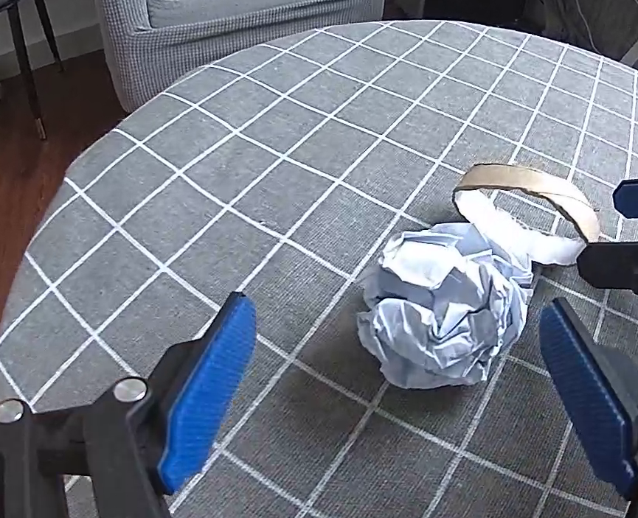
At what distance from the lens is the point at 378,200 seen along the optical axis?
19.9 centimetres

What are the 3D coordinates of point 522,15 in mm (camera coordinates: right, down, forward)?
(767, -925, 1429)

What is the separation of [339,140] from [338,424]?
0.141 meters

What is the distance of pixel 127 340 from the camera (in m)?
0.158

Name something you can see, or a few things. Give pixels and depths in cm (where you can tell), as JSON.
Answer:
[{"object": "round table", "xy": [266, 166], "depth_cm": 21.3}, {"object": "brown cardboard ring", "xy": [535, 184]}]

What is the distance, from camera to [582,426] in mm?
78

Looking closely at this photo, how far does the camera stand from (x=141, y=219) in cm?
19.1

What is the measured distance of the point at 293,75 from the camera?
0.260 m

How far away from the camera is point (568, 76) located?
0.270 metres

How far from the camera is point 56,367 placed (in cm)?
14.9

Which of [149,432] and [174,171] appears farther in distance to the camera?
[174,171]

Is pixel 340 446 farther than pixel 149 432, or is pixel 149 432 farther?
pixel 340 446

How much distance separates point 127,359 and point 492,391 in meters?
0.129

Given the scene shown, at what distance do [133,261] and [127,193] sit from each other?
4.0 cm

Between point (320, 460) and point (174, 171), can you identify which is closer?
point (320, 460)

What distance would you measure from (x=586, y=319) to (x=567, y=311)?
0.075 metres

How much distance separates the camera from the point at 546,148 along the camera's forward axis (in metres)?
0.221

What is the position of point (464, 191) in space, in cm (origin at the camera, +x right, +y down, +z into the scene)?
(5.8, -2.7, 17.4)
